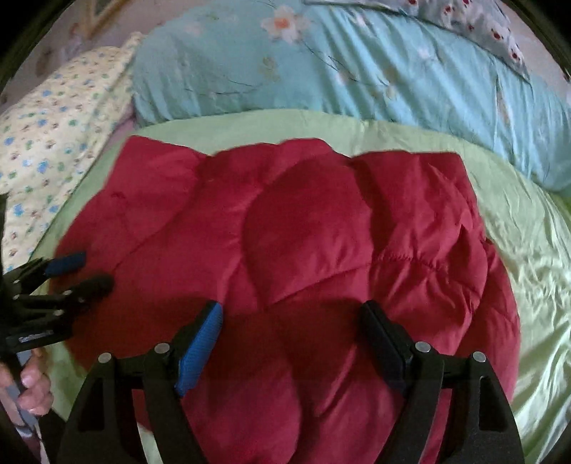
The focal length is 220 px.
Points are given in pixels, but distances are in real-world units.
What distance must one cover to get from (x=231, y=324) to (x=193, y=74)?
24.01 inches

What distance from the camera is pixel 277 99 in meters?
0.428

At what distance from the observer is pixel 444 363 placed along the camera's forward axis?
6.0cm

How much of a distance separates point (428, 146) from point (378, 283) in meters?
0.382

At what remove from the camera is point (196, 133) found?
1.498 ft

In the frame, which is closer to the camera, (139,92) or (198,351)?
(198,351)

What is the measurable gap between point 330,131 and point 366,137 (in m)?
0.073

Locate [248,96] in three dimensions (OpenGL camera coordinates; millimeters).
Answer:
(-98, 354, -437)

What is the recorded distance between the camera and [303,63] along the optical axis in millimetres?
348

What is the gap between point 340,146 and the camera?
372 millimetres

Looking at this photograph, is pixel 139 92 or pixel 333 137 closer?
pixel 333 137

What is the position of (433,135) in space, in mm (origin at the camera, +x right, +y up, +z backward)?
(306, 230, -352)

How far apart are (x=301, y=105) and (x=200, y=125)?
262 mm

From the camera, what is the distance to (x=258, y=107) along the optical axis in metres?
0.458

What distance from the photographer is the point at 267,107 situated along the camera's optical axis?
0.454 m

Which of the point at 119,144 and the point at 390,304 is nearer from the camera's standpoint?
the point at 390,304

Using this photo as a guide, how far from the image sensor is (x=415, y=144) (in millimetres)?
350

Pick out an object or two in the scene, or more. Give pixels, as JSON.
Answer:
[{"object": "green quilt", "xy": [528, 250]}]
